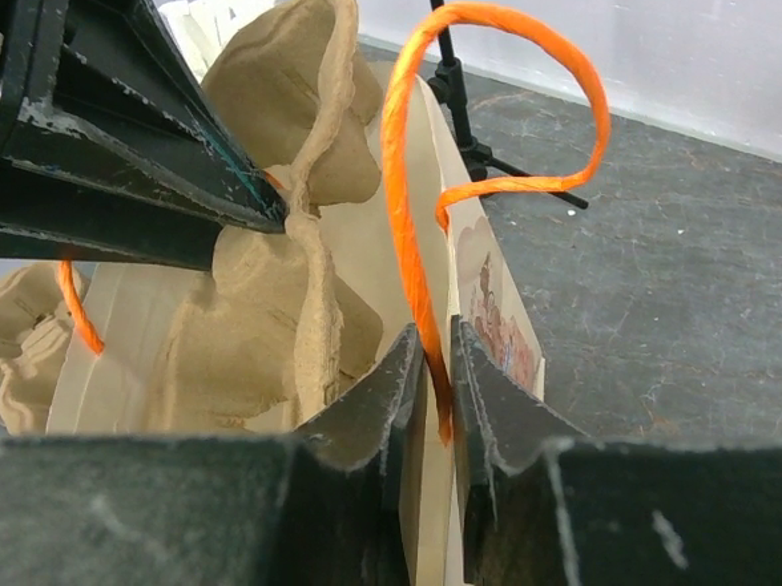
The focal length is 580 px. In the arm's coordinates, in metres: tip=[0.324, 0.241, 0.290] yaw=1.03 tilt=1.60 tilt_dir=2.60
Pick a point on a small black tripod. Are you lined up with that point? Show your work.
Small black tripod: at (448, 87)
Where the gripper would land, going straight down: (437, 333)
Offset right in the image ~ -0.017 m
Offset up in the image ~ 0.326 m
Image right, in the arm's axes = (cos(yaw), sin(yaw)) = (cos(1.03), sin(1.03)) = (0.515, 0.857)
Image up, in the arm's axes = (-sin(yaw), cos(yaw)) = (-0.857, 0.515)
Move = offset right * image right + offset up * image up = -0.017 * (0.515, 0.857) + 0.326 * (-0.857, 0.515) = (-0.288, 0.153) m
New position = tip + move = (0.324, 0.241) + (-0.288, 0.153) = (0.036, 0.394) m
Length of the move = sqrt((-0.288)**2 + 0.153**2) = 0.326 m
Lined up (within 0.02 m)? 0.326 >= 0.02, so no
